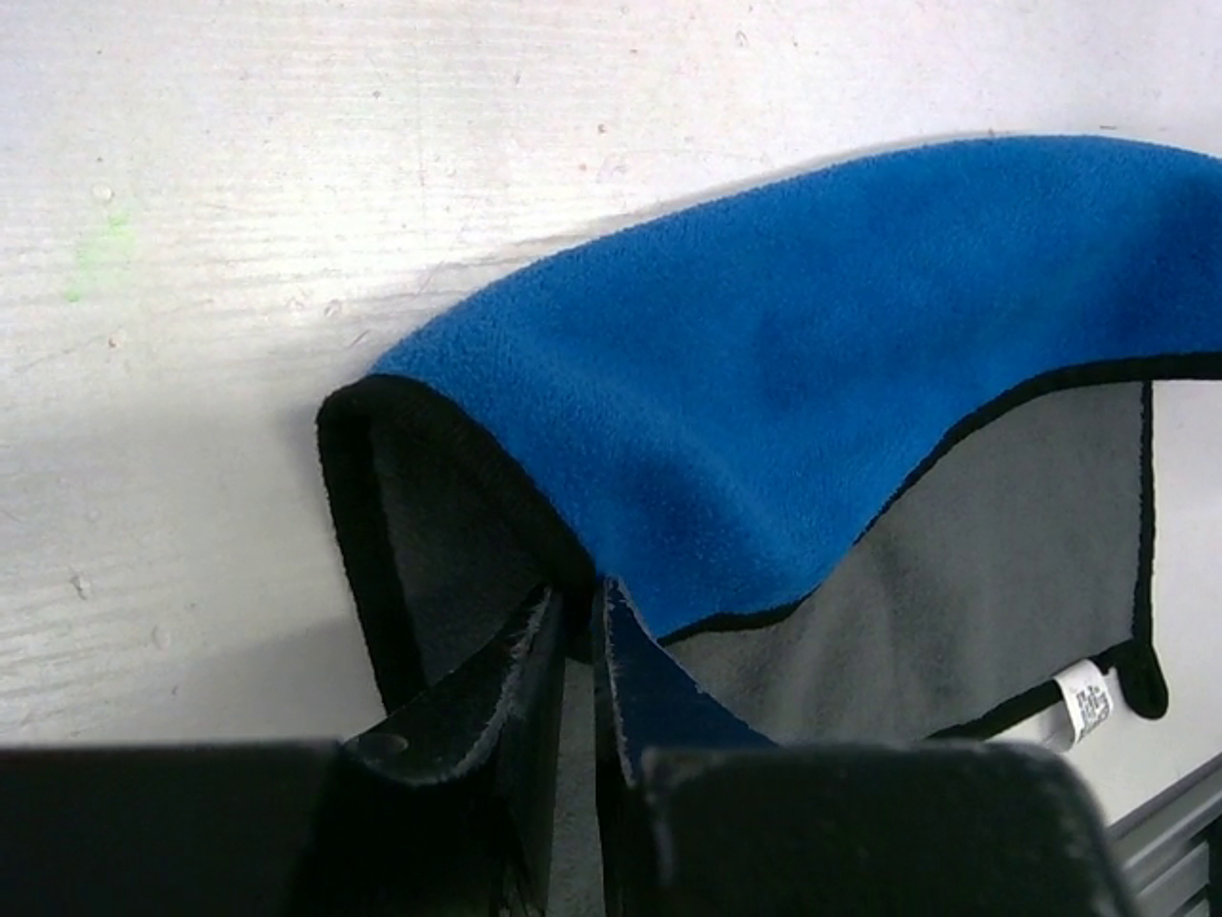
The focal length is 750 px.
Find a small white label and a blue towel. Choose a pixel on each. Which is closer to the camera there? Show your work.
Small white label: pixel (1083, 686), depth ≈ 27.5 cm
Blue towel: pixel (680, 409), depth ≈ 16.8 cm
Comparison: 16.8 < 27.5
Closer to the camera: blue towel
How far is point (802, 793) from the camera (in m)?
0.032
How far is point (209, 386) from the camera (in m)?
0.140
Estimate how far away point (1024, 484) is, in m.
0.256
